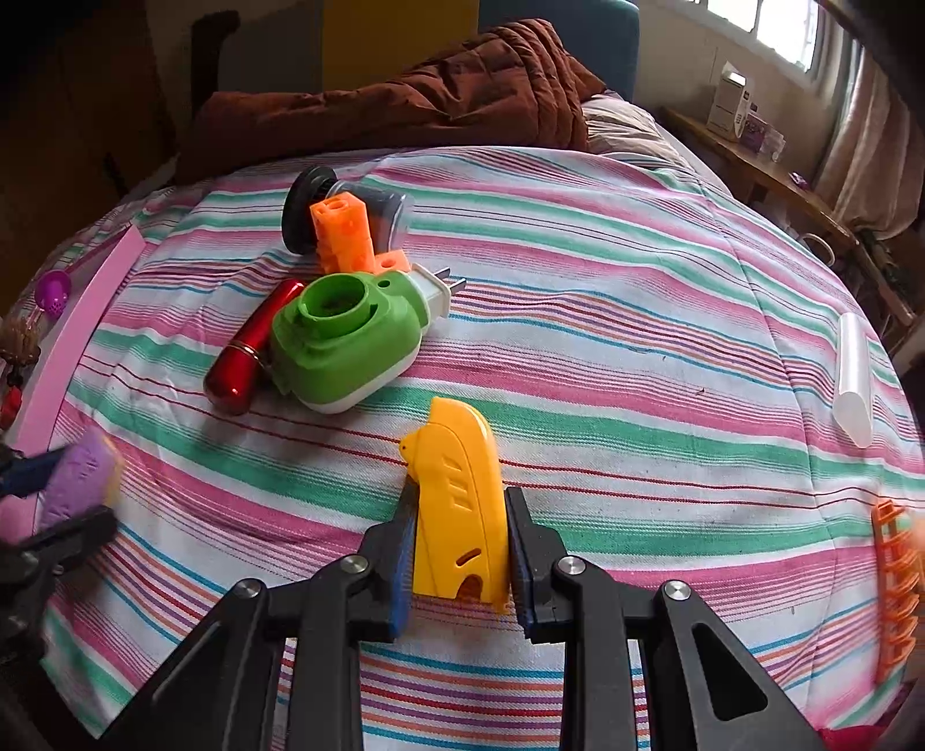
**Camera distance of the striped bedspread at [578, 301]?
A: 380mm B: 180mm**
B

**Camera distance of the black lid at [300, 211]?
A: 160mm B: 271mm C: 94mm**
A

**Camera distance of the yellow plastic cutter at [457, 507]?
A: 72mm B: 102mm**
B

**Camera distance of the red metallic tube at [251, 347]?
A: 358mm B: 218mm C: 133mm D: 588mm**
C

